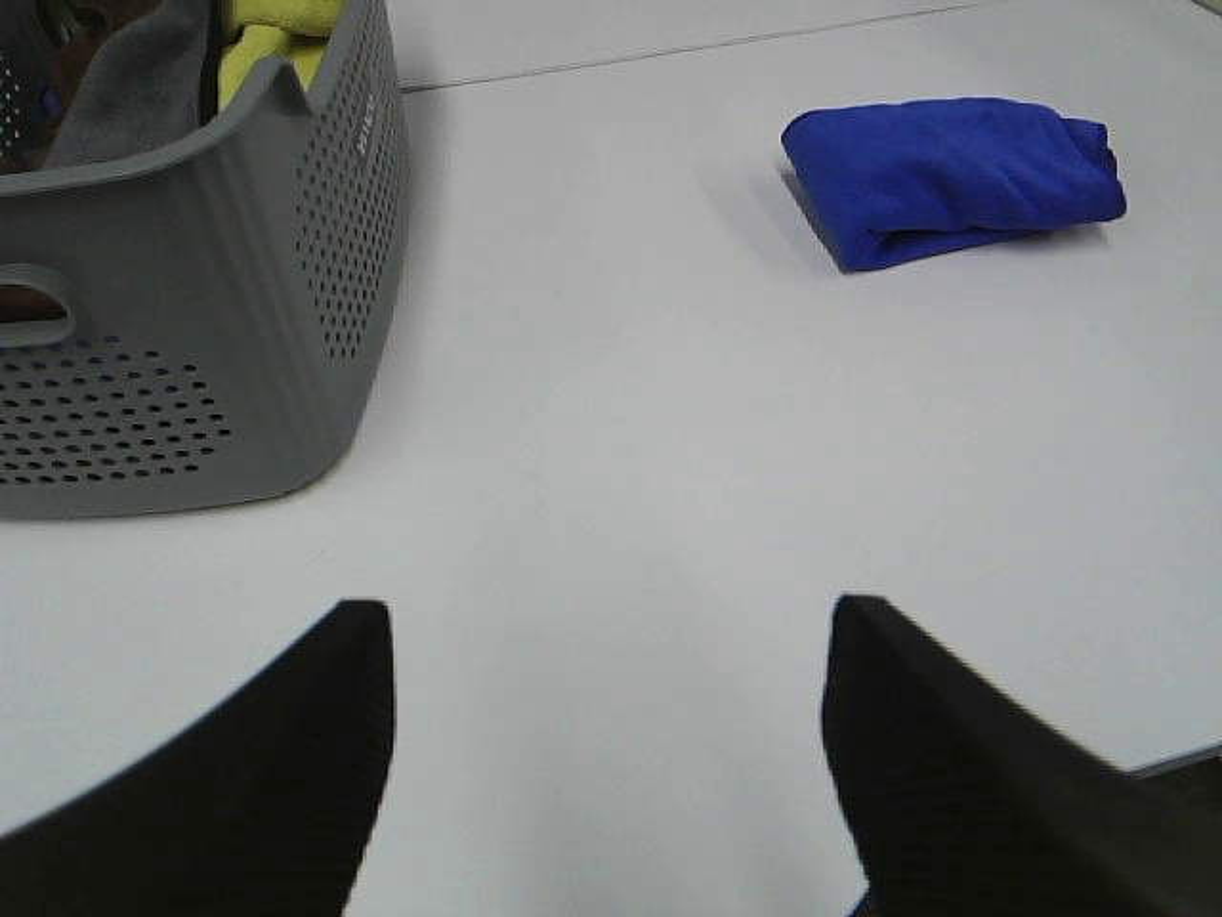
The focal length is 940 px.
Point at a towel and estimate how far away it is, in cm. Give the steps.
Position in the image: (913, 180)
Edge pixels: (810, 197), (1107, 135)
Size in the image = √((1107 - 810)² + (197 - 135)²) = 303 px
Actual size ≈ 17.6 cm
Distance from the camera = focal length × actual size / size in the image = 940 × 17.6 / 303 = 54.6 cm
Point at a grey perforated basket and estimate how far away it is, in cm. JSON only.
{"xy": [222, 266], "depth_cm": 33.8}
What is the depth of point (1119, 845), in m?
0.068
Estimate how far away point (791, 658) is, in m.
0.392
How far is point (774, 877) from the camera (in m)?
0.337
